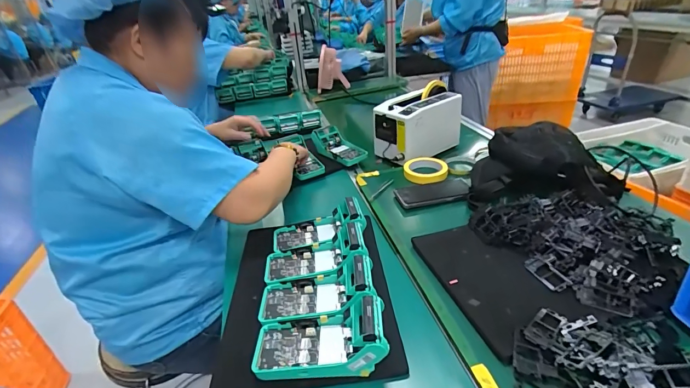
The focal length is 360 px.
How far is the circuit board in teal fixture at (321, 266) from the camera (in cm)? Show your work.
Endpoints: (265, 265), (367, 254)
Physical span ≈ 16.9 cm
Apparent span = √((367 - 265)² + (265 - 254)²) = 103 px
Depth = focal length · physical span / apparent span = 360 · 16.9 / 103 = 59.1 cm
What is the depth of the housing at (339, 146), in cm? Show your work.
Endpoints: (314, 130), (357, 163)
Physical span ≈ 15.4 cm
Apparent span = √((357 - 314)² + (163 - 130)²) = 54 px
Depth = focal length · physical span / apparent span = 360 · 15.4 / 54 = 102.7 cm
